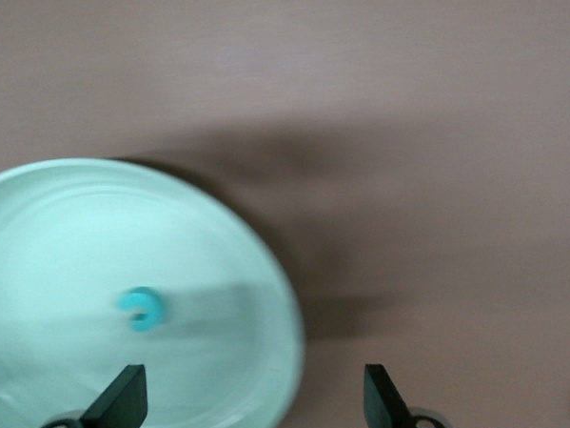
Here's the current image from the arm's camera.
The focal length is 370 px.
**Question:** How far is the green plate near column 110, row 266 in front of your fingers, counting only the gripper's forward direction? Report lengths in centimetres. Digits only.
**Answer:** 4.0

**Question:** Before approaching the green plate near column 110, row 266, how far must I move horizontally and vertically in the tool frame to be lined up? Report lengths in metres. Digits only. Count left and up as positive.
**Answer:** (+0.082, +0.041)

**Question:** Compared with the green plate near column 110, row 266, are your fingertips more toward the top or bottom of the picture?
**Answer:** bottom

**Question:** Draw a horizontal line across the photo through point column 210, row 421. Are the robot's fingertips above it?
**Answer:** yes

